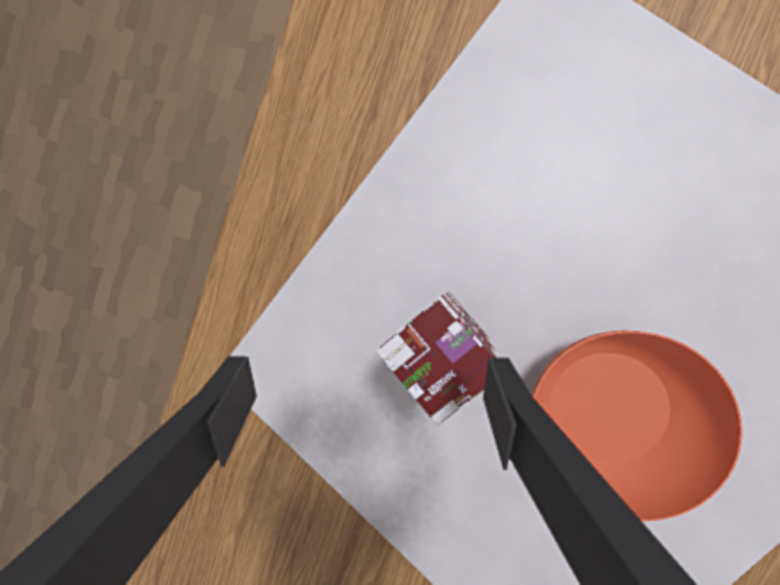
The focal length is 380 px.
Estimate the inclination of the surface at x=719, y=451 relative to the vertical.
13 degrees
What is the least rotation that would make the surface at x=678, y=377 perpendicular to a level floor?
41 degrees
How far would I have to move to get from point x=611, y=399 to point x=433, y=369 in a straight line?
18.9cm
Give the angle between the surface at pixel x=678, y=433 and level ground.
44 degrees
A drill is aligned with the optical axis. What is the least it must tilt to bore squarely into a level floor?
11 degrees
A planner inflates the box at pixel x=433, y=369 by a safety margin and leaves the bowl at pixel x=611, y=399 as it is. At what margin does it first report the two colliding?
4.1cm
